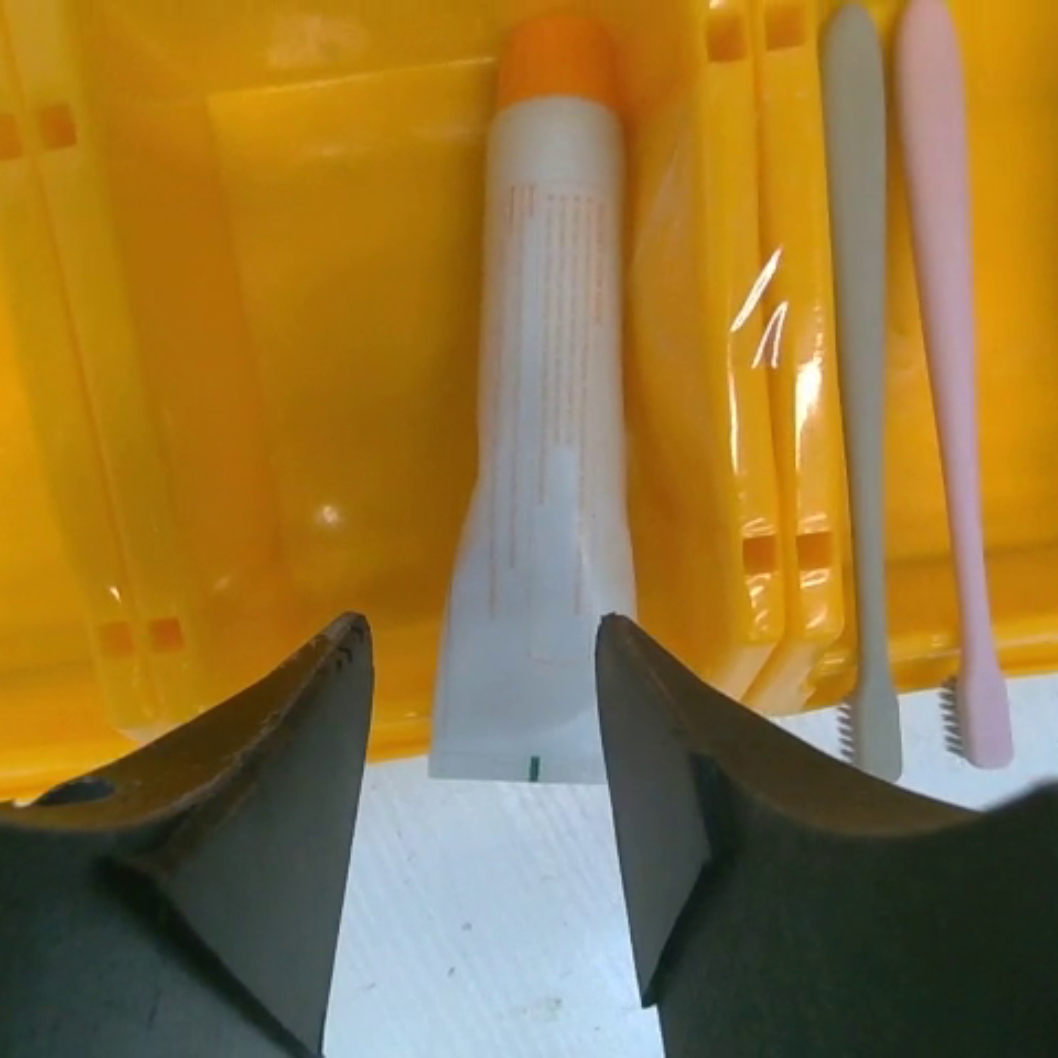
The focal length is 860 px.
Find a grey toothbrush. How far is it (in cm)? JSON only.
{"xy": [854, 67], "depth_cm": 20.1}
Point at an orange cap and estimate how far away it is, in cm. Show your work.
Position in the image: (556, 54)
Endpoints: (500, 62), (610, 60)
Size in pixels = sqrt((610 - 500)^2 + (62 - 60)^2) = 110 px
Actual size ≈ 2.5 cm
Distance from the camera = focal length * actual size / size in pixels = 860 * 2.5 / 110 = 19.5 cm
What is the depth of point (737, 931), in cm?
6.9
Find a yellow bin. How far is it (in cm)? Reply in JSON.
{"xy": [133, 258], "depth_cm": 15.2}
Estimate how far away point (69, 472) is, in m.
0.153
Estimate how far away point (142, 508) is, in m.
0.155
